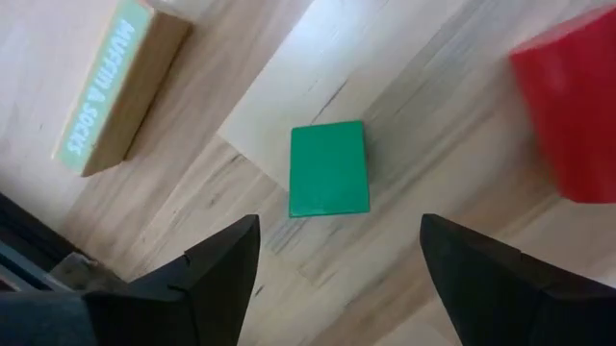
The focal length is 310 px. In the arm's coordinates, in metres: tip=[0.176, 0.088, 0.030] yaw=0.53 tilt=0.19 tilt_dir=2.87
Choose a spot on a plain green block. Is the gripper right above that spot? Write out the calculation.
Plain green block: at (328, 168)
Going straight down, the gripper lands at: (340, 221)
Gap right in the image ~ -0.005 m
Gap up in the image ~ 0.019 m
Image right, in the arm's axes = (cos(yaw), sin(yaw)) = (cos(0.53), sin(0.53)) = (0.863, 0.506)
Image up, in the arm's axes = (-sin(yaw), cos(yaw)) = (-0.506, 0.863)
Move = gap right * image right + gap up * image up = -0.005 * (0.863, 0.506) + 0.019 * (-0.506, 0.863) = (-0.014, 0.014) m
Goal = tip + move = (0.176, 0.088) + (-0.014, 0.014) = (0.162, 0.102) m
Distance to move = sqrt((-0.014)**2 + 0.014**2) = 0.01980 m
Lined up (within 0.02 m)? 0.01980 < 0.02, so yes
